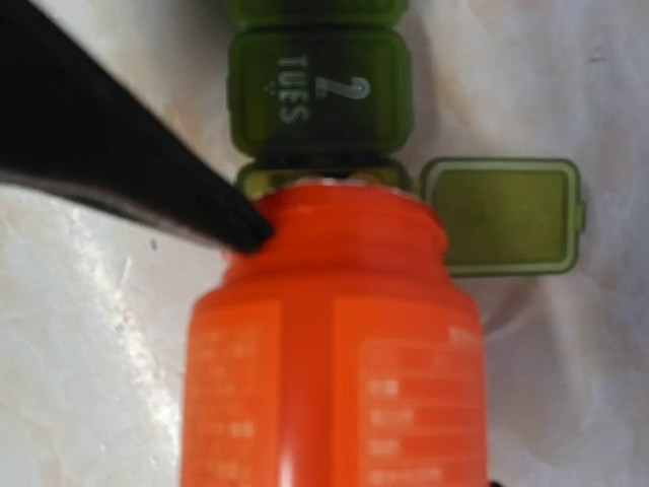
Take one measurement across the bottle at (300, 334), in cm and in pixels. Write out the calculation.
Real size ≈ 4.6 cm
Edge pixels: (190, 334), (482, 334)
Size in pixels = 482 − 190 = 292 px
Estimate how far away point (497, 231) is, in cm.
12.2
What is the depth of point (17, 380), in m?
0.14
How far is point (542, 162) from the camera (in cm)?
12.0
